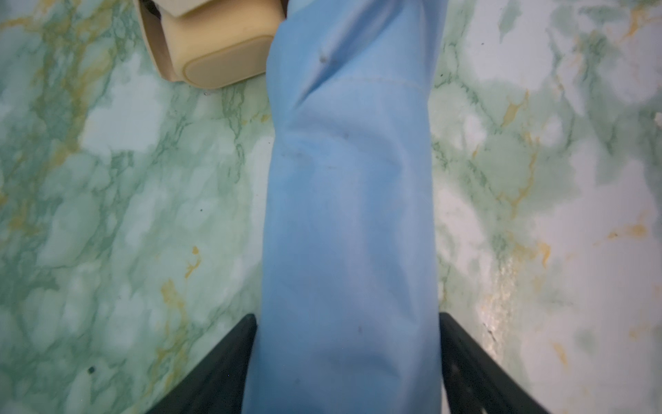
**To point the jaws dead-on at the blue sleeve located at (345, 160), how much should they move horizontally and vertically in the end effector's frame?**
0.1 centimetres right / 6.4 centimetres up

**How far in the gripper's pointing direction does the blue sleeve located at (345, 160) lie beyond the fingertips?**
approx. 0.9 centimetres

